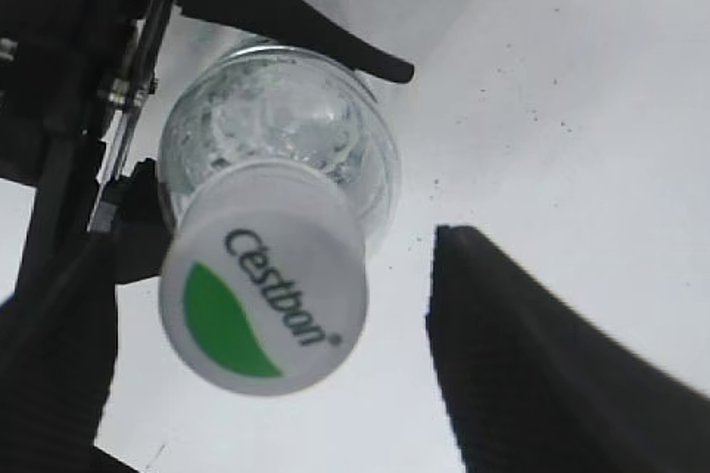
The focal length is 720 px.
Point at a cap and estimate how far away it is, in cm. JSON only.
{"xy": [264, 274], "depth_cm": 11.1}
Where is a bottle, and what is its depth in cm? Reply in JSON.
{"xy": [280, 161], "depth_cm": 12.6}
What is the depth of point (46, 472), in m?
0.091
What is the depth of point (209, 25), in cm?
27.0
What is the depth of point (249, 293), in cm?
11.2
